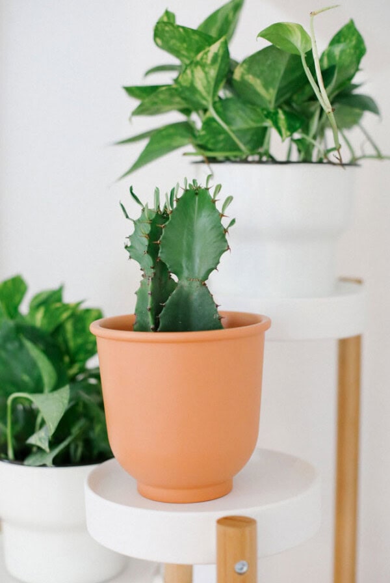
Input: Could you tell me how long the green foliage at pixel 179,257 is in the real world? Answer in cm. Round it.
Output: 13cm
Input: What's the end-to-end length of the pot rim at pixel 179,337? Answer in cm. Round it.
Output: 15cm
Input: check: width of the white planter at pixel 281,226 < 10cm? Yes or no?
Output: no
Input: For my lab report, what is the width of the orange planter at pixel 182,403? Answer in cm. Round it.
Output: 15cm
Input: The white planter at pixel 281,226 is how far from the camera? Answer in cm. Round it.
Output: 108cm
